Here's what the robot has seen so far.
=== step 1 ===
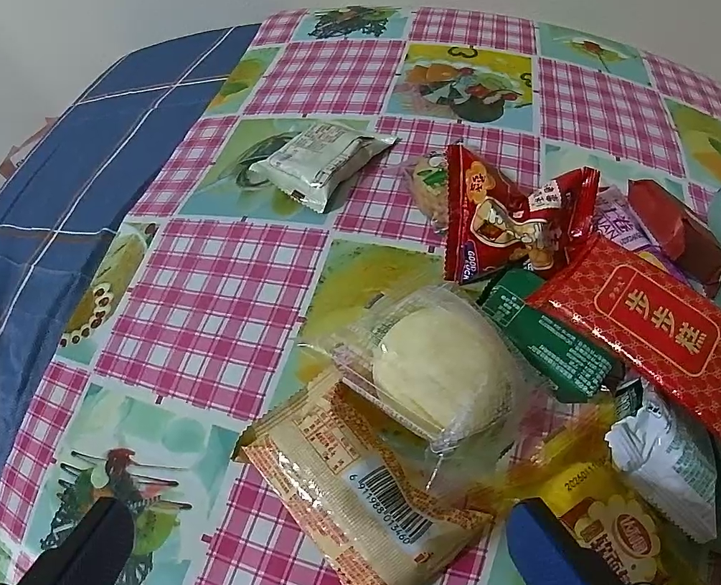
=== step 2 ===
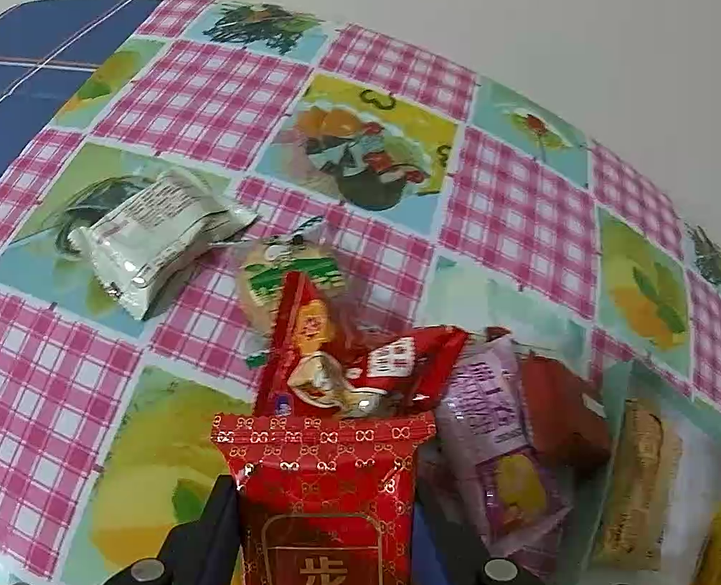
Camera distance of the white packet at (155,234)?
About 20.7 cm.
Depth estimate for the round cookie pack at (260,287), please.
About 20.4 cm.
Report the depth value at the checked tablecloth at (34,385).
About 17.2 cm.
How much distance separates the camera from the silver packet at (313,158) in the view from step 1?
About 28.4 cm.
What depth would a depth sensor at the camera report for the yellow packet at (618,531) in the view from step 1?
About 12.3 cm.
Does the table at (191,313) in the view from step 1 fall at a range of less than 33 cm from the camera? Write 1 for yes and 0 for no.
1
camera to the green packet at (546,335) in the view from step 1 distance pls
About 18.8 cm.
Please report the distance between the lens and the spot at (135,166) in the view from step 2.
About 24.7 cm.
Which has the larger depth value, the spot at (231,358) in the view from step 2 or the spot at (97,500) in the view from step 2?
The spot at (231,358) in the view from step 2.
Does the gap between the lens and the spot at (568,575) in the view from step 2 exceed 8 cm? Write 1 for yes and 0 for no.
1
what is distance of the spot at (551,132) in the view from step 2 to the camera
About 35.3 cm.
